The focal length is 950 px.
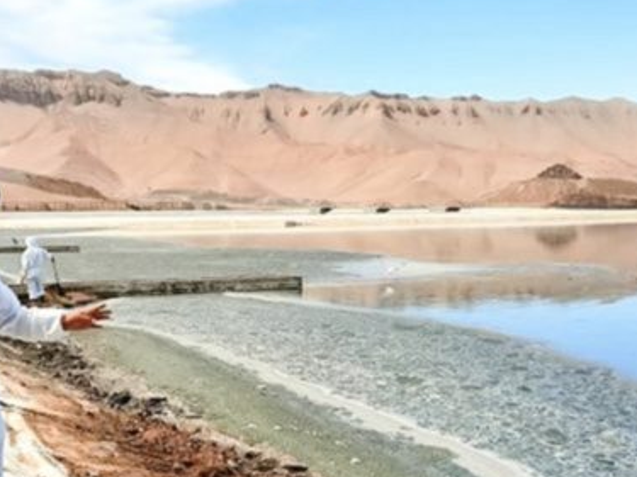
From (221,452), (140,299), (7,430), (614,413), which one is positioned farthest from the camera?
(140,299)

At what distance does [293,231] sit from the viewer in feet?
193

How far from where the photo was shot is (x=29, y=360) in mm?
13865

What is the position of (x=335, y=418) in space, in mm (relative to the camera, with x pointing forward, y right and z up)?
(11155, 202, -2129)

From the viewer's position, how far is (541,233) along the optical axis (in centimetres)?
5856

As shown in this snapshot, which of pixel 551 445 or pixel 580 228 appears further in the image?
pixel 580 228

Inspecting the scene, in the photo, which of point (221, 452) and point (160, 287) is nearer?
point (221, 452)

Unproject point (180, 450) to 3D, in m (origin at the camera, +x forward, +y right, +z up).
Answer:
(9.35, -1.38, -2.13)

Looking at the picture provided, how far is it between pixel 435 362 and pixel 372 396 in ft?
9.27

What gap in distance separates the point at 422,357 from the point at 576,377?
2.44m

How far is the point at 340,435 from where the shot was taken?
10351 millimetres

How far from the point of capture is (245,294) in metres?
24.1

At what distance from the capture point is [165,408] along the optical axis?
11296mm

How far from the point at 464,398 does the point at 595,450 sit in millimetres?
2441

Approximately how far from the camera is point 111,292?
22165 millimetres

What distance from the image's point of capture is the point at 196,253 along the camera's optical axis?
38896mm

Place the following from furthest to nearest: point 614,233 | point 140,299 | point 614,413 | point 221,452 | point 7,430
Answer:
point 614,233, point 140,299, point 614,413, point 221,452, point 7,430

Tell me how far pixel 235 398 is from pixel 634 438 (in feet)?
15.5

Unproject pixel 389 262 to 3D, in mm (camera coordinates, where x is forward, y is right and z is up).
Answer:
(35689, 2609, -916)

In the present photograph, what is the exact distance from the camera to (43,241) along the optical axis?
140 feet

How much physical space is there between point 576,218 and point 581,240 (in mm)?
27580

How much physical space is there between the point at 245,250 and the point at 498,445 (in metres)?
31.7

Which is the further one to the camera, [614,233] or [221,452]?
[614,233]
